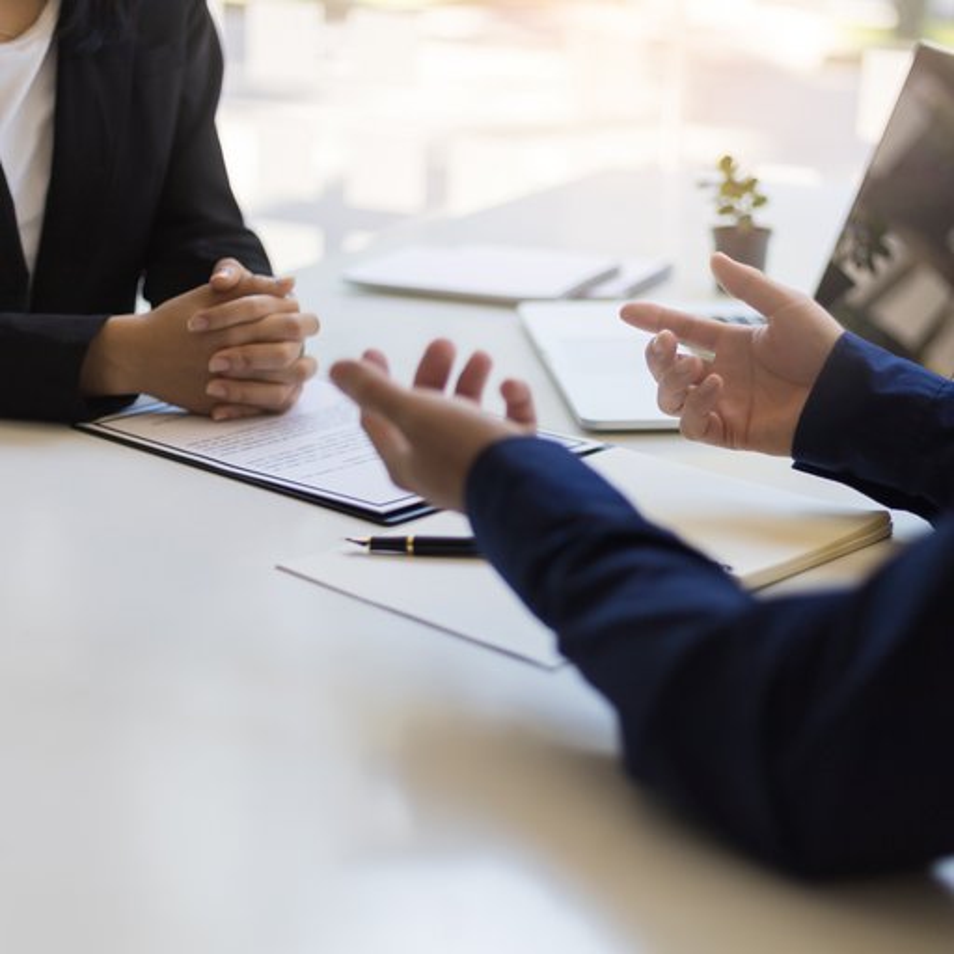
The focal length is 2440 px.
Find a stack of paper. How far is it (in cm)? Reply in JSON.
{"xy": [505, 274], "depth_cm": 241.1}
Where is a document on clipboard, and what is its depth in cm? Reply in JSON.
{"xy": [282, 449], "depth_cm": 180.9}
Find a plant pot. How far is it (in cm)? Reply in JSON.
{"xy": [744, 243], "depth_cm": 237.2}
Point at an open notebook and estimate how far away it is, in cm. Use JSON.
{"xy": [660, 492], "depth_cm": 170.4}
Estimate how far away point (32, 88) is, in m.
2.136
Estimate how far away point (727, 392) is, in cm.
178.3
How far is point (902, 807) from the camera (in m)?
1.264
